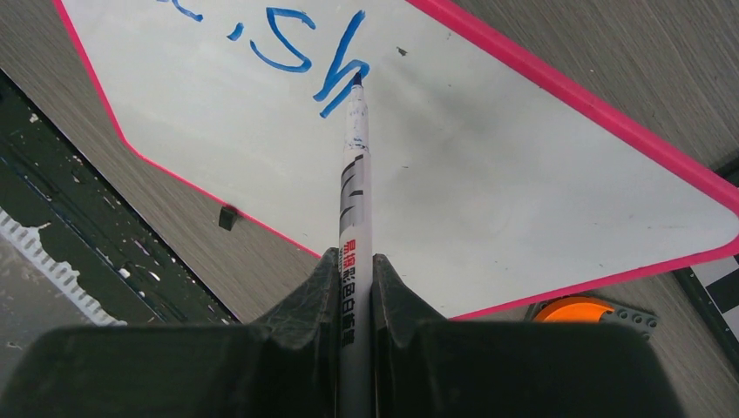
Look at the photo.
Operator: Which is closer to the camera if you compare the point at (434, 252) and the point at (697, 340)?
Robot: the point at (434, 252)
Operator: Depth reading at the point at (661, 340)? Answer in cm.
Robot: 39.8 cm
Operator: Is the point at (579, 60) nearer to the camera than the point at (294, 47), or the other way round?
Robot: the point at (294, 47)
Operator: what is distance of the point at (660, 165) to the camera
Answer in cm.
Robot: 14.0 cm
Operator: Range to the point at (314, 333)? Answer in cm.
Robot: 7.1 cm
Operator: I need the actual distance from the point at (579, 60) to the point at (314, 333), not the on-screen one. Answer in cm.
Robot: 37.8 cm
